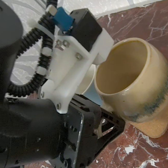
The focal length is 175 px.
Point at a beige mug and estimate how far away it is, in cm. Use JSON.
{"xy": [134, 82], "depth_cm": 19.4}
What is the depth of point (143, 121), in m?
0.224
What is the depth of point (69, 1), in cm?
71.3
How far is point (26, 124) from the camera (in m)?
0.098
